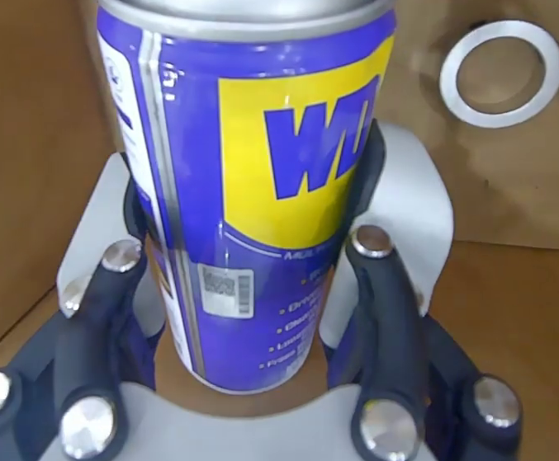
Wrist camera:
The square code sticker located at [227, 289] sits 0.107 meters from the camera.
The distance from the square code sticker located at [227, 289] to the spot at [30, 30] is 0.192 meters.
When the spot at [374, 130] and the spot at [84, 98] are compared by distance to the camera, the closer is the spot at [374, 130].
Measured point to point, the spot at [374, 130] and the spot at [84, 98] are 0.211 meters apart.
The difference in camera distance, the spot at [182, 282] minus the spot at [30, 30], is -0.079 meters.
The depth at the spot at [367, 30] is 0.066 meters.
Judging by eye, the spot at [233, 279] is 0.104 meters from the camera.
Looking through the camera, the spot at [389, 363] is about 0.069 meters away.
